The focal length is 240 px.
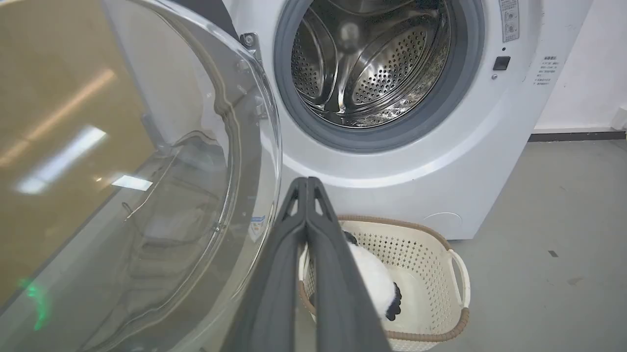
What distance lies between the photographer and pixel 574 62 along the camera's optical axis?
0.832m

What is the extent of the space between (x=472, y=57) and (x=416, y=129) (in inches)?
5.83

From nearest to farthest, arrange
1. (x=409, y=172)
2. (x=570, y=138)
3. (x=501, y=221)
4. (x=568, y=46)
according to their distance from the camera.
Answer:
(x=568, y=46) < (x=409, y=172) < (x=501, y=221) < (x=570, y=138)

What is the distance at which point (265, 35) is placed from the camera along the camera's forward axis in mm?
372

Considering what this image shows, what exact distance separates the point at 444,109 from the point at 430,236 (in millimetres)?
277

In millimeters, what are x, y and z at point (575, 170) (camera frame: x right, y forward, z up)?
(1010, 888, 22)

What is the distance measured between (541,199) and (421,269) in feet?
1.870

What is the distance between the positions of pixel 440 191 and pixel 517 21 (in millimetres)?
336

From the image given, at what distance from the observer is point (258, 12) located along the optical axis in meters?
0.352

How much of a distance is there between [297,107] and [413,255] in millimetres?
445

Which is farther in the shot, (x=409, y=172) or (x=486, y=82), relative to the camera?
(x=409, y=172)

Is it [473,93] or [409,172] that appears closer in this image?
[473,93]

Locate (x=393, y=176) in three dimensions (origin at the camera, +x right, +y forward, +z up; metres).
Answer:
(0.176, 0.535, 0.000)

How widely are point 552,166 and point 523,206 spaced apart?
0.317 metres

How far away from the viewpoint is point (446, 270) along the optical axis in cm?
49.1

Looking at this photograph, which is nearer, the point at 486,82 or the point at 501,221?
the point at 486,82

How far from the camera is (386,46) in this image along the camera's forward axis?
695mm

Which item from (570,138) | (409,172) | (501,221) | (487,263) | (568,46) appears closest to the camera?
(568,46)

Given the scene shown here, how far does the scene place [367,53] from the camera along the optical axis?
0.715m

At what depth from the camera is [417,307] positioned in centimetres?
55.2

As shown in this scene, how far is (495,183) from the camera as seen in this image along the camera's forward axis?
0.527m

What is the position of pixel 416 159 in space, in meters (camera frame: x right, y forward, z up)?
(0.217, 0.511, 0.035)

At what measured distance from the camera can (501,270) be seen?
613 mm
